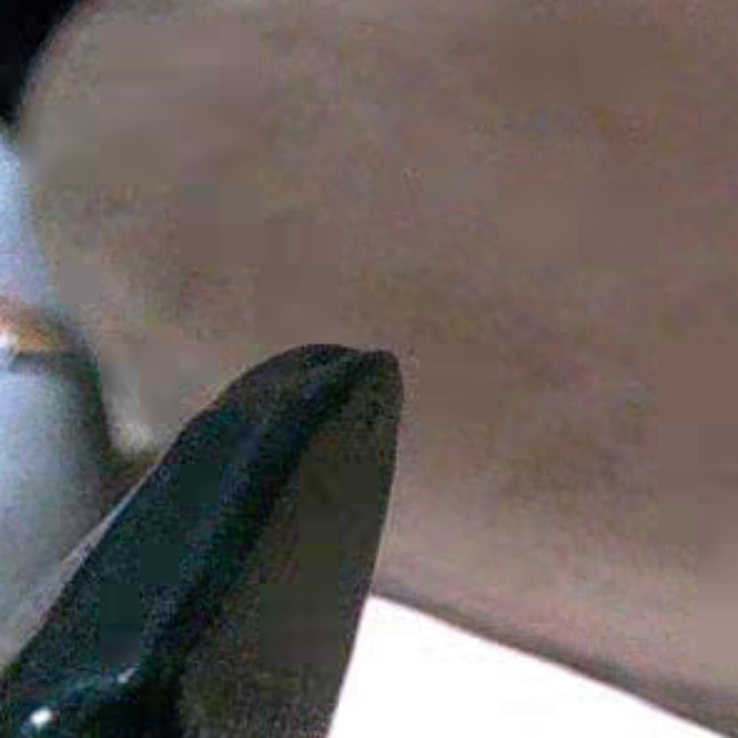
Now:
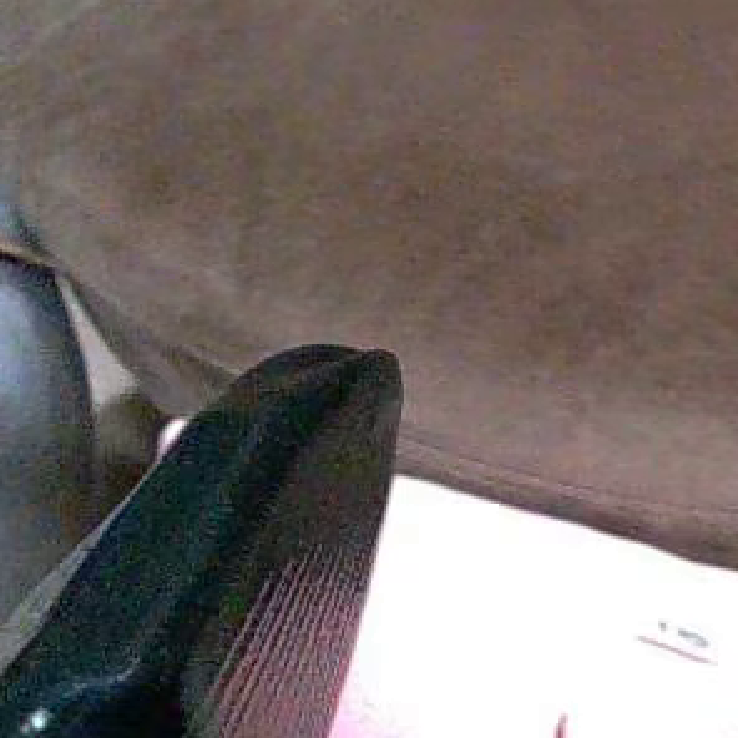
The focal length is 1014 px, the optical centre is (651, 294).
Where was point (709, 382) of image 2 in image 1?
[693, 537]
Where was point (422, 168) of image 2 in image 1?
[433, 296]
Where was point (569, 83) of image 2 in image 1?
[583, 211]
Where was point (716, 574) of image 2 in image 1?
[687, 732]
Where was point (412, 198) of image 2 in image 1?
[421, 327]
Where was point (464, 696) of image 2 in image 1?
out of view
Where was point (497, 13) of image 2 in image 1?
[520, 131]
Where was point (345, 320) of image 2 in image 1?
hidden
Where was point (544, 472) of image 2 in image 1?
[528, 613]
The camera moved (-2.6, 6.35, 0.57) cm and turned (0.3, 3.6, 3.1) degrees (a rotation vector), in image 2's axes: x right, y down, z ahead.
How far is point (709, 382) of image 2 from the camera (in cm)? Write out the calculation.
Same point in image 1: (693, 537)
Lens distortion: small
Without the rotation = (693, 537) rotated by (-0.3, -3.6, -3.1) degrees = (643, 541)
Disparity in y = 541 - 382 = 159 px
Pixels from centre = 541 - 294 = 247 px
Depth = (focal length × move down - pixels from centre × move ahead) / disparity = (1014 × 6.35 - 247 × 0.57) / 159 = (6438.9 - 140.79) / 159 = 6298.11 / 159 = 39.6 cm
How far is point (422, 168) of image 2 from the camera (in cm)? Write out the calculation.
Same point in image 1: (433, 296)
Lens distortion: small
Without the rotation = (433, 296) rotated by (-0.3, -3.6, -3.1) degrees = (366, 315)
Disparity in y = 315 - 168 = 147 px
Pixels from centre = 315 - 294 = 21 px
Depth = (focal length × move down - pixels from centre × move ahead) / disparity = (1014 × 6.35 - 21 × 0.57) / 147 = (6438.9 - 11.97) / 147 = 6426.93 / 147 = 43.7 cm
